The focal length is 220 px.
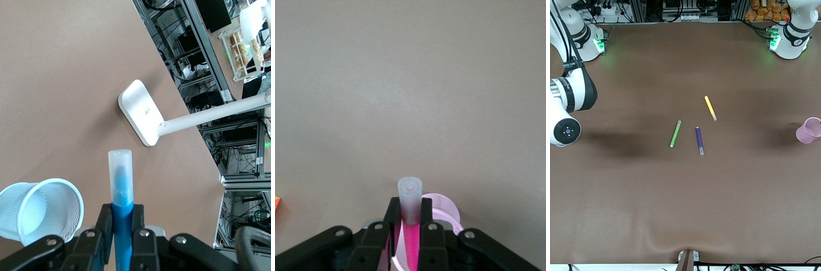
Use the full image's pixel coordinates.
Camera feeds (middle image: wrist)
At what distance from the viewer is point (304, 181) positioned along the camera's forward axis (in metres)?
0.381

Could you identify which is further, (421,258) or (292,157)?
(292,157)

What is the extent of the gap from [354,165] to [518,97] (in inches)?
11.19

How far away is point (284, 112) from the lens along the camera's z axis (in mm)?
393

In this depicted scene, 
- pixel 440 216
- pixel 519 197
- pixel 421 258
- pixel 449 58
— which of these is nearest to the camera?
pixel 421 258

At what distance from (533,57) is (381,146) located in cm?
27.8

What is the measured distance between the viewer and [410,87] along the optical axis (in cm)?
35.8

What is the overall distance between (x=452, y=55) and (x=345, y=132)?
21.5 centimetres

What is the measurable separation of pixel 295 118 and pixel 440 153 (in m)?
0.256

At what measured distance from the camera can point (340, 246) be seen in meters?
0.106

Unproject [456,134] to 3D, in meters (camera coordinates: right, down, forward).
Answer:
(0.072, -0.001, 0.342)

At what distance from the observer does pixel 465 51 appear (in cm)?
34.6

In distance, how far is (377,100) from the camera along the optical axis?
1.203ft

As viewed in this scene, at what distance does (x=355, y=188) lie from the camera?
0.365m

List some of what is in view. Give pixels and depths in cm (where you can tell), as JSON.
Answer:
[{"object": "pink cup", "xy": [445, 211]}, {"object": "pink marker", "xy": [412, 244], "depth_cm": 16.4}]

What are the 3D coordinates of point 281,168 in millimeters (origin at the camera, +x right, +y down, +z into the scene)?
(-222, 56, 389)

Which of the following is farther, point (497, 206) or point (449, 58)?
point (449, 58)

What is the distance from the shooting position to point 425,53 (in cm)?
35.6
